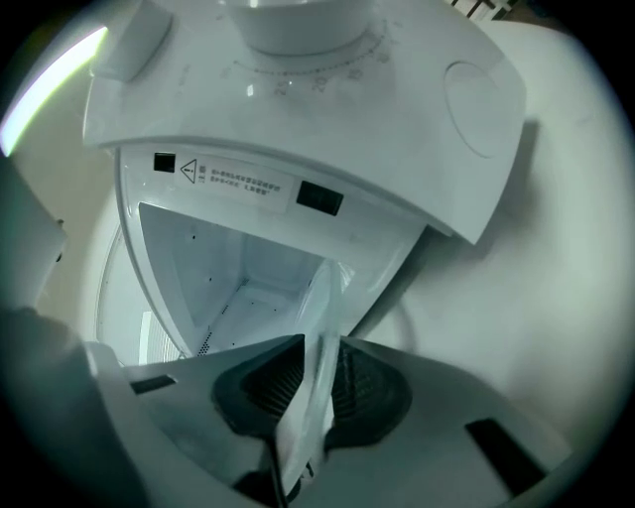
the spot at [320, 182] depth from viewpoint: 2.7 in
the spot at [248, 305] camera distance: 14.3 in
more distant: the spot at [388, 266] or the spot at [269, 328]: The spot at [269, 328]
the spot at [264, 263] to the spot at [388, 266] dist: 14.3 in
